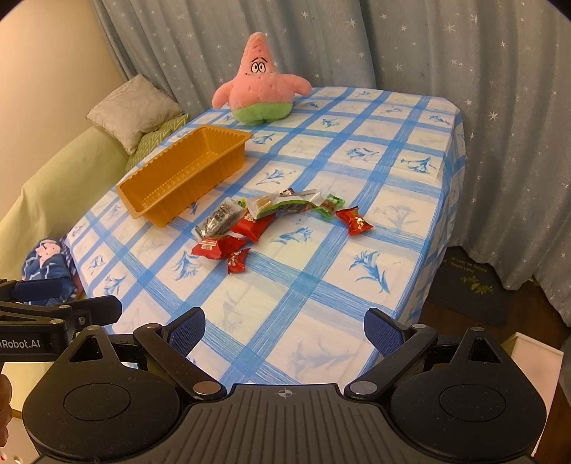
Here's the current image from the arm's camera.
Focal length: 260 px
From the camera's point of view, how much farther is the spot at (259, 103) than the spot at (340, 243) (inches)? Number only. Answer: 9.3
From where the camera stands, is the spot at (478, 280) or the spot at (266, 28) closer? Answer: spot at (266, 28)
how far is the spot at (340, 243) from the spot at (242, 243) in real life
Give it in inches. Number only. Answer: 5.3
